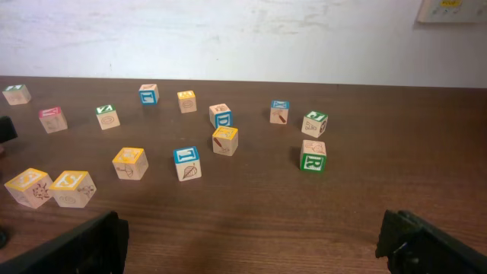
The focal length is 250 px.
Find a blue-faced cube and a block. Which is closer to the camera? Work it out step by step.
Blue-faced cube: at (279, 106), depth ~ 43.1 cm
Block: at (27, 187), depth ~ 27.2 cm
Comparison: 27.2 < 43.1
Closer: block
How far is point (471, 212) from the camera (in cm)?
28.2
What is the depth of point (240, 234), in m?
0.26
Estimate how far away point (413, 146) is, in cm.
38.8
